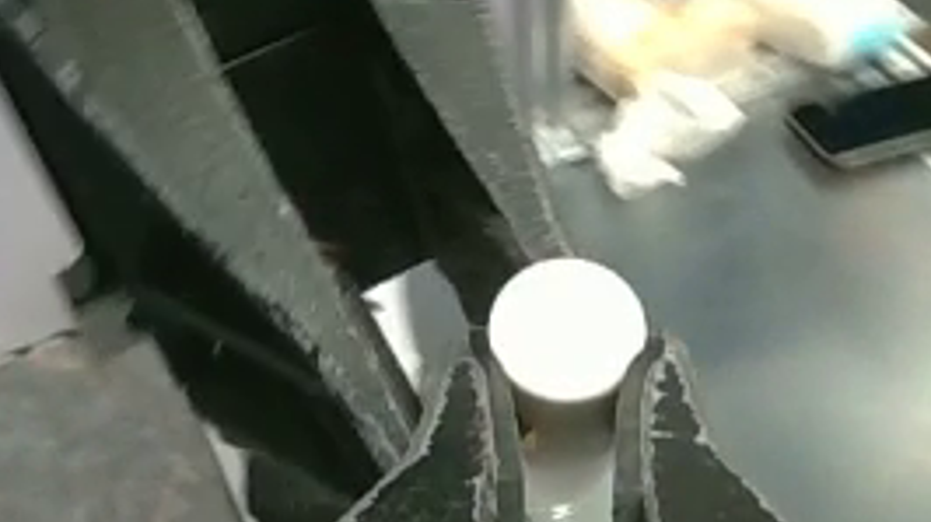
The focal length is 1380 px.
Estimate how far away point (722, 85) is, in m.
0.98
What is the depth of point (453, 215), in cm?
19.8
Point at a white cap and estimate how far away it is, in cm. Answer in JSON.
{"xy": [568, 327], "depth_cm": 13.3}
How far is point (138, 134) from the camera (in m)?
0.17
